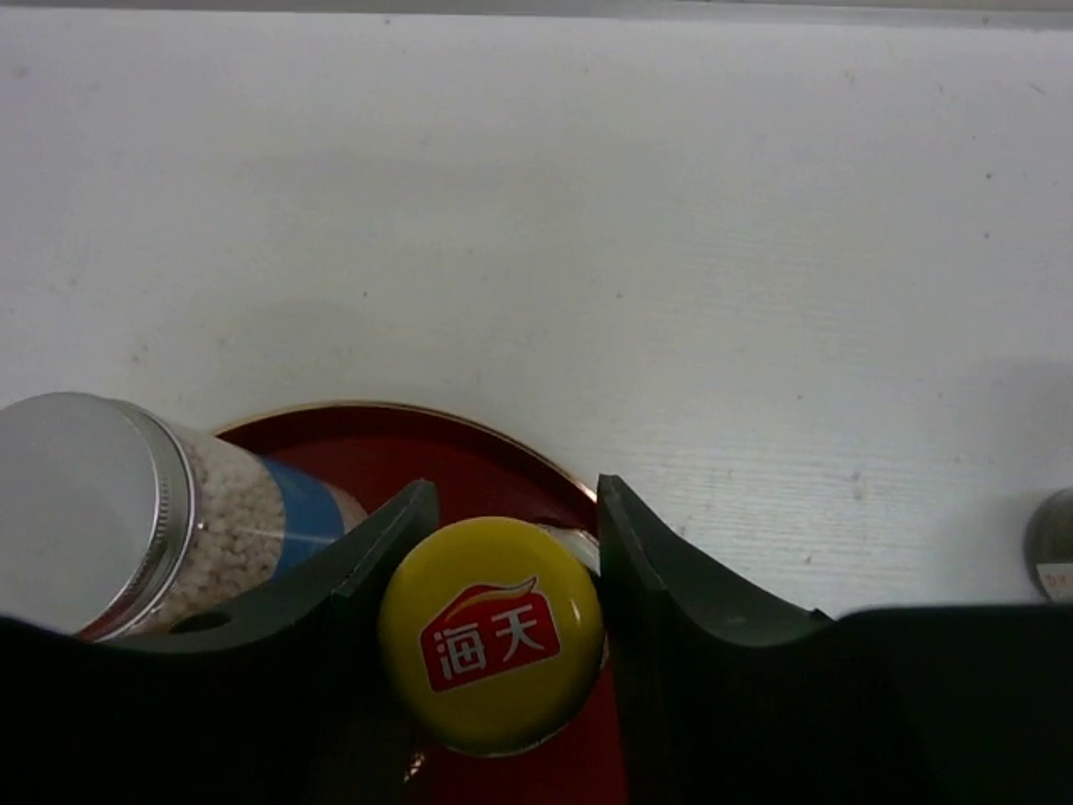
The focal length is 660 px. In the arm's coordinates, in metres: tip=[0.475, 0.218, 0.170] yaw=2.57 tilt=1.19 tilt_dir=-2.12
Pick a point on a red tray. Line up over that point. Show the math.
Red tray: pixel (366, 448)
Going straight down, the gripper lands at: (558, 556)
Gap right in the picture ~ -0.085 m
Gap up in the picture ~ 0.050 m
Picture right, in the arm's axes = (cos(yaw), sin(yaw)) = (cos(2.57), sin(2.57)) = (-0.841, 0.541)
Picture up, in the arm's axes = (-sin(yaw), cos(yaw)) = (-0.541, -0.841)
Move = gap right * picture right + gap up * picture up = -0.085 * (-0.841, 0.541) + 0.050 * (-0.541, -0.841) = (0.044, -0.088) m
Target = tip + move = (0.475, 0.218) + (0.044, -0.088) = (0.519, 0.130) m
Distance to move = sqrt(0.044**2 + (-0.088)**2) = 0.098 m
Lined up before moving (within 0.02 m)? 0.098 >= 0.02, so no
